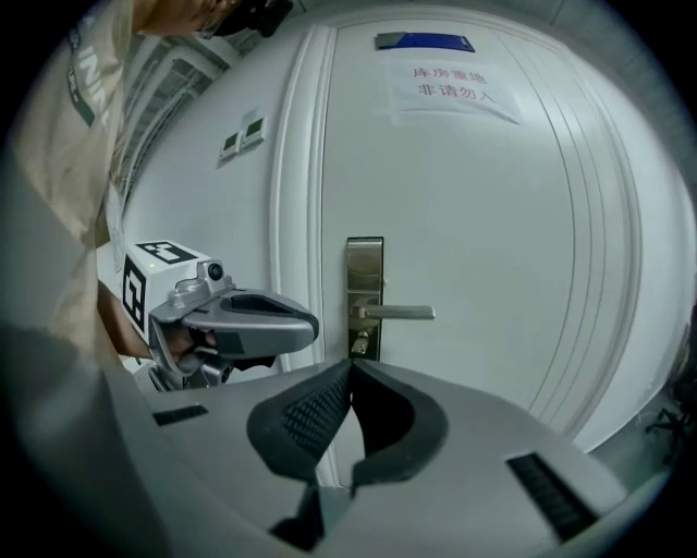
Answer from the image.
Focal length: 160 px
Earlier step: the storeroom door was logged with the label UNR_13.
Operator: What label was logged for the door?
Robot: UNR_13
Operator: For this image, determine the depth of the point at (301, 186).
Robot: About 32.0 cm
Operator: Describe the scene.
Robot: A gripper with dark finger pads points towards a white door that has a metal handle, a paper notice and a blue sign. On the left, a person in a beige top is beside a second grey gripper with black-and-white markers. Two small panels are mounted on the wall by the door frame.
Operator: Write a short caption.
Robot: A gripper faces a closed white door with a metal lever handle.
